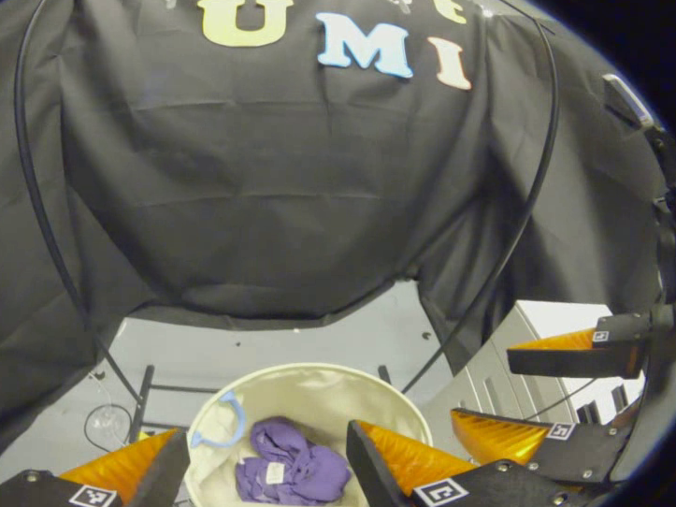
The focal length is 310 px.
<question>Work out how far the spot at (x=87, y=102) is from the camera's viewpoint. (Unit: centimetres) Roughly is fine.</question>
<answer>58 centimetres or so.</answer>
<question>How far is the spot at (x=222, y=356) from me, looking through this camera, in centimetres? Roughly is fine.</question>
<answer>102 centimetres from the camera.</answer>
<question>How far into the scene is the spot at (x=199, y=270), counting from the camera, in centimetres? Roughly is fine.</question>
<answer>Maybe 102 centimetres.</answer>
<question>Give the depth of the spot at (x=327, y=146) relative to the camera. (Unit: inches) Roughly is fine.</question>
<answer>About 35 inches.</answer>
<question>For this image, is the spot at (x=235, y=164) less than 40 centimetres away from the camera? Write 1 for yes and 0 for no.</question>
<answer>0</answer>
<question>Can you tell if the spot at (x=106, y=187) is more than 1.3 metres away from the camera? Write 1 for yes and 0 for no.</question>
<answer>0</answer>
